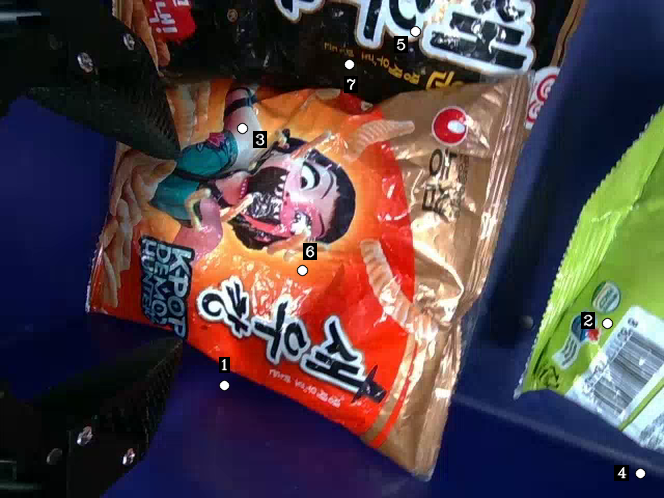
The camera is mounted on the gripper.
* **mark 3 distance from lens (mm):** 198
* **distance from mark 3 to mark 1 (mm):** 132
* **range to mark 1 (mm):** 213
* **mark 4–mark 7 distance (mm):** 249
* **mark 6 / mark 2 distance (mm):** 127
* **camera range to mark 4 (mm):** 208
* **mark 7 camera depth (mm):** 178
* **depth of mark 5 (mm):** 161
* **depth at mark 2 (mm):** 164
